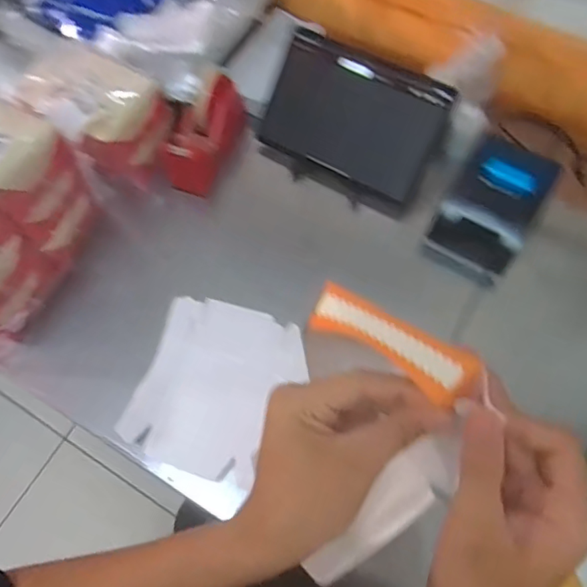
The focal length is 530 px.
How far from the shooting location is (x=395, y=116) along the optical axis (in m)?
0.699

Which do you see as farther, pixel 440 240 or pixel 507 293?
pixel 507 293

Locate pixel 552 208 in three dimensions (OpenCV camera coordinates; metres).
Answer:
(0.381, -0.126, 0.780)

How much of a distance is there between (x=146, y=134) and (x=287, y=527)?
1.921ft

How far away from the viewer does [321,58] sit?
0.705 m

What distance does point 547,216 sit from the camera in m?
0.785

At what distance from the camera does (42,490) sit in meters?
1.456

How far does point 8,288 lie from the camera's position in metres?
0.641

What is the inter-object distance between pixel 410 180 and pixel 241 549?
539 mm

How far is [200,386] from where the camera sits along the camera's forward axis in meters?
0.653

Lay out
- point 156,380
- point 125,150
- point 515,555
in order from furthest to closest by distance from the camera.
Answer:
1. point 125,150
2. point 156,380
3. point 515,555

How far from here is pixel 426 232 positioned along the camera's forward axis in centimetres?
69.3

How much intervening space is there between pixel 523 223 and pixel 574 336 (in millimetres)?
223

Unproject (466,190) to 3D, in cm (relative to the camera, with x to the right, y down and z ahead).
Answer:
(22.1, -13.2, 67.8)

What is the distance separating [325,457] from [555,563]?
122mm

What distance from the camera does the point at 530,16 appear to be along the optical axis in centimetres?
70.0

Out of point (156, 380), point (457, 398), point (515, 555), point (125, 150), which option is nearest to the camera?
point (515, 555)

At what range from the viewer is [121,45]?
2.411 feet

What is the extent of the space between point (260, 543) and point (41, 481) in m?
1.389

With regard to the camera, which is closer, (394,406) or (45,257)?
(394,406)

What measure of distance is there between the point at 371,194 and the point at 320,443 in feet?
1.648

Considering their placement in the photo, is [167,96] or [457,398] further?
[167,96]

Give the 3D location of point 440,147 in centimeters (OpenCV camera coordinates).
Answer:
(19.2, -19.2, 69.4)
